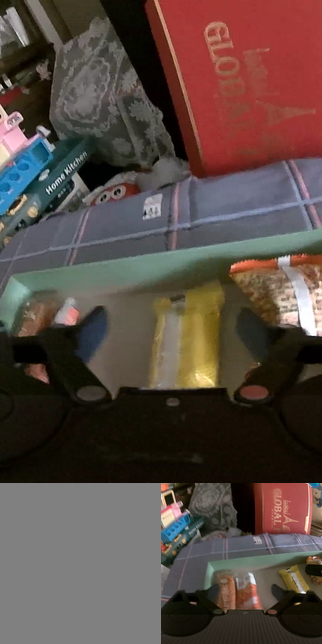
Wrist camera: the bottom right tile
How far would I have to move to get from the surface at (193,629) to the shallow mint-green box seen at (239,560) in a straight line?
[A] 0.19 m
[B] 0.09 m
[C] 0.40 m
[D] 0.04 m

[A]

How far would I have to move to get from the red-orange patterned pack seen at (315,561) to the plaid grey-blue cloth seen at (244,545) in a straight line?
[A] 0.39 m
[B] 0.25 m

[B]

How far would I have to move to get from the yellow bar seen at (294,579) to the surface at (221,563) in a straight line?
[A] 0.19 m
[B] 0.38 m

[A]

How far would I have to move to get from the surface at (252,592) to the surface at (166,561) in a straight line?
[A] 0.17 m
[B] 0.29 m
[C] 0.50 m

[C]

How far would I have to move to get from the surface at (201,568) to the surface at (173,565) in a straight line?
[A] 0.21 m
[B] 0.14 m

[B]

